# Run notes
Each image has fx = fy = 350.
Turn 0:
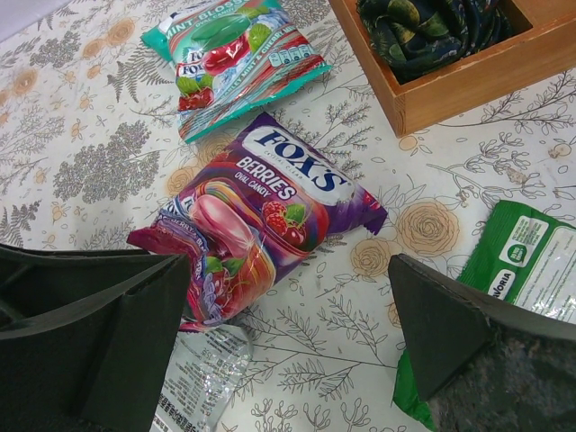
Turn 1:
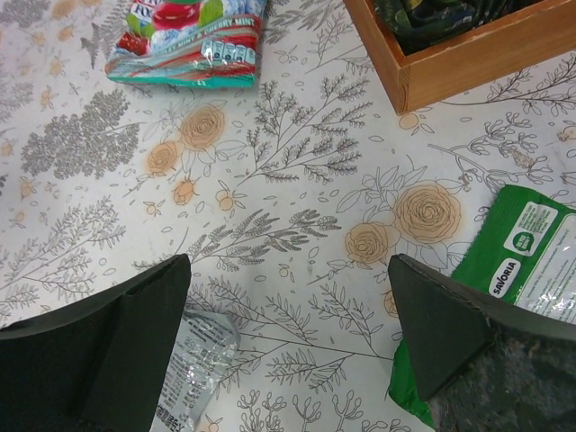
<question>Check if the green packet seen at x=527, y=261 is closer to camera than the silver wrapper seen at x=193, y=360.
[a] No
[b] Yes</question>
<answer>b</answer>
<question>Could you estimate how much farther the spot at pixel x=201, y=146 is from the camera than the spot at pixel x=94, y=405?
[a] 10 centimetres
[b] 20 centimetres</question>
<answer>b</answer>
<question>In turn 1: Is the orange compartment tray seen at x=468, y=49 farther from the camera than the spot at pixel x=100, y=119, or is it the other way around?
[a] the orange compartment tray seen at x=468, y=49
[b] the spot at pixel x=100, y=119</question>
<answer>b</answer>
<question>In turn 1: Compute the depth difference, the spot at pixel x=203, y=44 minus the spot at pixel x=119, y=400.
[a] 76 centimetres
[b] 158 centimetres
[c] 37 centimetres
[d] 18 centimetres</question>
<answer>d</answer>
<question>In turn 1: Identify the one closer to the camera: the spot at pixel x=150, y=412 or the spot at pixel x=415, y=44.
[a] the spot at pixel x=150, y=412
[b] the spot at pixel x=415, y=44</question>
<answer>a</answer>
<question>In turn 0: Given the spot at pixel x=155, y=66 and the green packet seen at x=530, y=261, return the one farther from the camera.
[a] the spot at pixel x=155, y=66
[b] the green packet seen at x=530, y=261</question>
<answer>a</answer>
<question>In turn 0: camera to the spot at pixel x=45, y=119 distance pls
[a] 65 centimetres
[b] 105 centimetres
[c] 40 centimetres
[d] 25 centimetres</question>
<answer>c</answer>
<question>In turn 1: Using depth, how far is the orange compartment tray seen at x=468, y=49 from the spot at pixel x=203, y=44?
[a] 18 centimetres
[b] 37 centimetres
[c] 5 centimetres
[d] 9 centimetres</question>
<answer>a</answer>
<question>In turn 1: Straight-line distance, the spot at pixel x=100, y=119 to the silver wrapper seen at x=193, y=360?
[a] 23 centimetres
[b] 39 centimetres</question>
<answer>a</answer>
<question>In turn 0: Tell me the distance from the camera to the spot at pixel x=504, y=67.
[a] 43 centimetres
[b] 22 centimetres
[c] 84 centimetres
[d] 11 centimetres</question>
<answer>b</answer>
